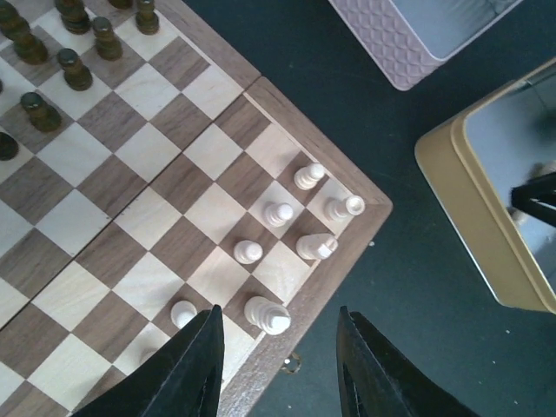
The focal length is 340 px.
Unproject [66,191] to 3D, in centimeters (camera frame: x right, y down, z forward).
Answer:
(-12.7, -1.1, 20.2)

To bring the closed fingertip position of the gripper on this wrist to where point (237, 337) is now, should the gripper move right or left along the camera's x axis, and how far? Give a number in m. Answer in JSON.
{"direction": "left", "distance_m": 0.028}

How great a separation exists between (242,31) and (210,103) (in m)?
0.087

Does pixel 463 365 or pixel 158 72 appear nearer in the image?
pixel 158 72

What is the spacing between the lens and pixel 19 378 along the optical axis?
0.182 metres

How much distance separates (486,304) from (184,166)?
11.40 inches

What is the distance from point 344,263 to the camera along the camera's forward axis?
0.248 meters

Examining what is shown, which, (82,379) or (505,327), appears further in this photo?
(505,327)

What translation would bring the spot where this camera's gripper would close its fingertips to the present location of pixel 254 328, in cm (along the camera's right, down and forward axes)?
(-1.7, 4.4, 12.7)

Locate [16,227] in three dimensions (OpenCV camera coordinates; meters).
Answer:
(-0.150, 0.010, 0.192)

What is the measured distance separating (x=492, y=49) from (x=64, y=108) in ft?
1.334

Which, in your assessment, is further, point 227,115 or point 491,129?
point 491,129

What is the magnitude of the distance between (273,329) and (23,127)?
18.8cm

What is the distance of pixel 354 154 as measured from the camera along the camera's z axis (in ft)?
0.959

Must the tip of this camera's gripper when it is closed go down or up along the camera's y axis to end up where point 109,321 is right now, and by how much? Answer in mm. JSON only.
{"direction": "down", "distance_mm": 32}

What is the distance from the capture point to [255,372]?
0.220 meters

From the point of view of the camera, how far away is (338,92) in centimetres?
29.7

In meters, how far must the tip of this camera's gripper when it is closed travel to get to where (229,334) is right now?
0.135

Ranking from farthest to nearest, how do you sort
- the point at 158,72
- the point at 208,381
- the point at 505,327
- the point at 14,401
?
the point at 505,327 → the point at 158,72 → the point at 14,401 → the point at 208,381

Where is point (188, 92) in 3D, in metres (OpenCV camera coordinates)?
(-0.062, -0.081, 0.232)

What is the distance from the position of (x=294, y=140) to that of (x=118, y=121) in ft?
0.391

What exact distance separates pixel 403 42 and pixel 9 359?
0.344 meters

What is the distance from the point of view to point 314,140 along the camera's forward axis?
0.836ft

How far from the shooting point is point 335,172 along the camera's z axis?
25.6 centimetres

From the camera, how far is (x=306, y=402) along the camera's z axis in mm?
250

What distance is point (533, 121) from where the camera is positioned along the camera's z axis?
359 mm

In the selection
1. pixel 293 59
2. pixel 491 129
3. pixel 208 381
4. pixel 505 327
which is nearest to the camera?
pixel 208 381
